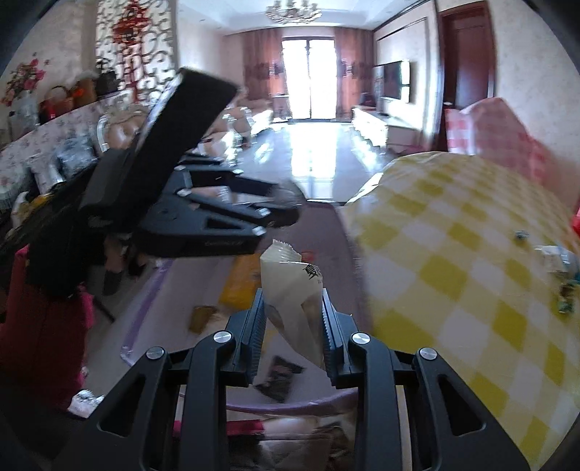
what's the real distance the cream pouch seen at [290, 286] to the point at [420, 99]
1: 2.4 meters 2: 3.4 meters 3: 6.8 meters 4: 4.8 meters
2
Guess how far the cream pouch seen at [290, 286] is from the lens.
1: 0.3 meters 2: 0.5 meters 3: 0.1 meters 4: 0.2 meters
3
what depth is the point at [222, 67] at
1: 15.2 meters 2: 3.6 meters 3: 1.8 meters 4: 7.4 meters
2
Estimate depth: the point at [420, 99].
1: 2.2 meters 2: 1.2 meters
1
